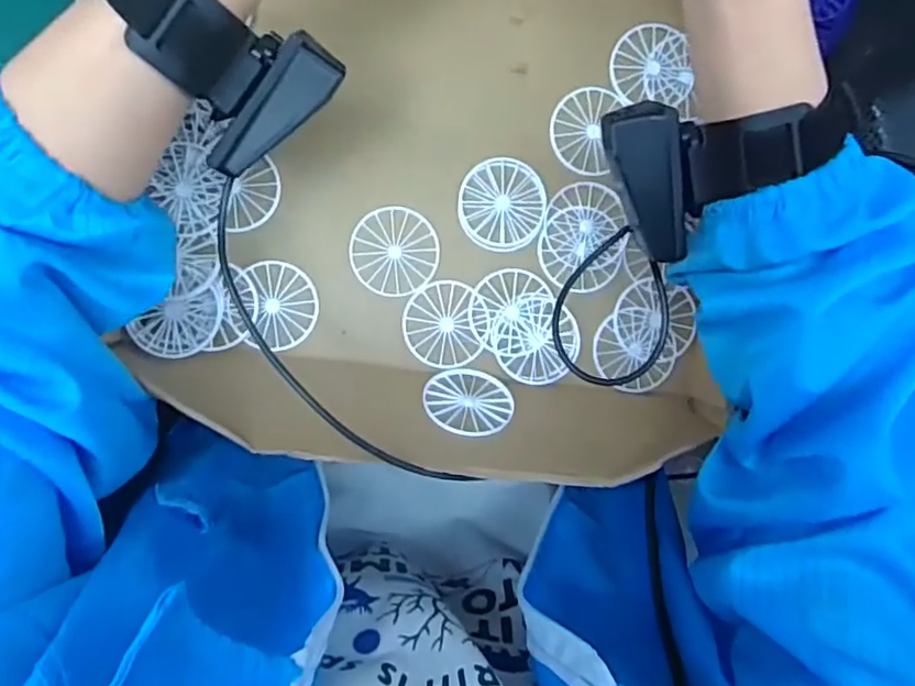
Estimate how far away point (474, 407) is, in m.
0.374
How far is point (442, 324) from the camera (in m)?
0.389
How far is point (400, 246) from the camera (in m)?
0.386
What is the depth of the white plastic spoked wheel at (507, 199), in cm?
38.9
